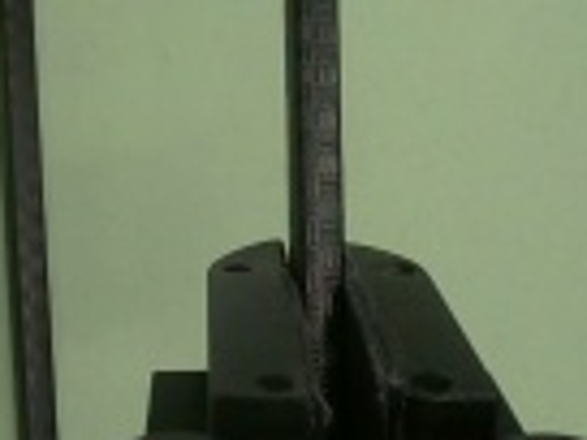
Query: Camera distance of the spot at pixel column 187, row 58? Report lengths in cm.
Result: 17.1 cm.
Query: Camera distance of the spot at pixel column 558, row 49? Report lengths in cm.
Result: 22.5 cm.
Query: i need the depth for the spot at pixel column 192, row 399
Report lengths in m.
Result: 0.088 m.
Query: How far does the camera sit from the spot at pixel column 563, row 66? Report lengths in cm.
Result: 22.3 cm.
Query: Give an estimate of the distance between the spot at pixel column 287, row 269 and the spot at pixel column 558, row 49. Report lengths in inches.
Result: 5.7 in.
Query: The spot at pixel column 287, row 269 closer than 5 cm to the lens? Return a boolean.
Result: False
